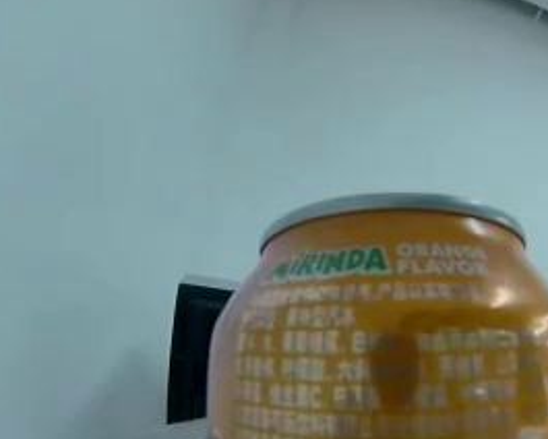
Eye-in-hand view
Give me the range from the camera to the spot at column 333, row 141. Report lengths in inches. Close to 50.0 in.
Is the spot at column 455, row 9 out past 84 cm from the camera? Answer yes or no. Yes.
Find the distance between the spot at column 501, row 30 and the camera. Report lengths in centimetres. Close to 120.5 cm.
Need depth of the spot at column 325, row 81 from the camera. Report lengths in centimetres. Estimated at 132.6 cm.
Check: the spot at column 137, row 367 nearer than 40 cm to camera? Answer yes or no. No.
